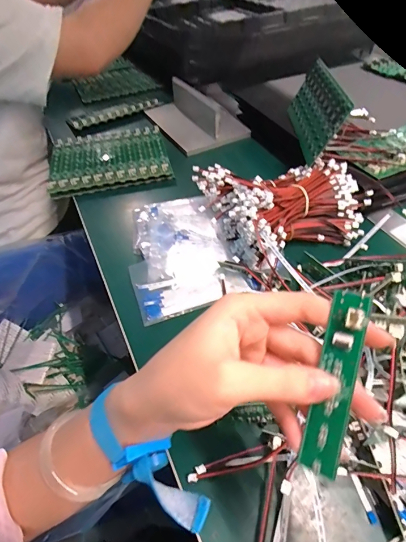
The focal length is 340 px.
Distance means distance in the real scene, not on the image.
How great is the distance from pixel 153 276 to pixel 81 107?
54.7cm

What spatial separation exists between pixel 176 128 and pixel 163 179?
0.487 ft

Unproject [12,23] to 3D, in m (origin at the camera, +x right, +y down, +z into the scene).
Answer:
(-0.270, -0.351, 0.475)

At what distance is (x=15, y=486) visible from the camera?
0.794 ft

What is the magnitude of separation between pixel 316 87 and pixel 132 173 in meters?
0.29

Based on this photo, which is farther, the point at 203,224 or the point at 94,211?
the point at 94,211

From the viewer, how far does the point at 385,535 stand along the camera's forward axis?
0.765 ft

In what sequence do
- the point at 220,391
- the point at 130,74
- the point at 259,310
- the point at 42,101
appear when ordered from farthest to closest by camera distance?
1. the point at 130,74
2. the point at 42,101
3. the point at 259,310
4. the point at 220,391

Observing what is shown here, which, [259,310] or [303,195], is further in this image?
[303,195]

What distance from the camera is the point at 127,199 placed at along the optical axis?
514mm

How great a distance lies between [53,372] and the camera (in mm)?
680

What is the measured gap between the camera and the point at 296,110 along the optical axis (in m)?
0.51

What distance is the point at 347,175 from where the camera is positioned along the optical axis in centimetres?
40.3

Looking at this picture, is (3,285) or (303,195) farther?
(3,285)

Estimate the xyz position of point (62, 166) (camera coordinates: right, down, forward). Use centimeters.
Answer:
(-22.7, -16.8, 54.2)

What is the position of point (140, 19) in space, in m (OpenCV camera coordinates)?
(-0.111, -0.449, 0.599)

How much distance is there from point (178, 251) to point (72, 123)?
1.361 feet

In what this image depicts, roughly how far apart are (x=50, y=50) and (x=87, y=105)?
0.802 feet

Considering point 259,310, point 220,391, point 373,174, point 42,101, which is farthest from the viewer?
point 42,101

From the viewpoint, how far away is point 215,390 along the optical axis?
150mm

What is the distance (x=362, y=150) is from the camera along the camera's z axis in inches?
17.62

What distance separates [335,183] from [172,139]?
12.46 inches

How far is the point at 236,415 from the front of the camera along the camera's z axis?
281 millimetres
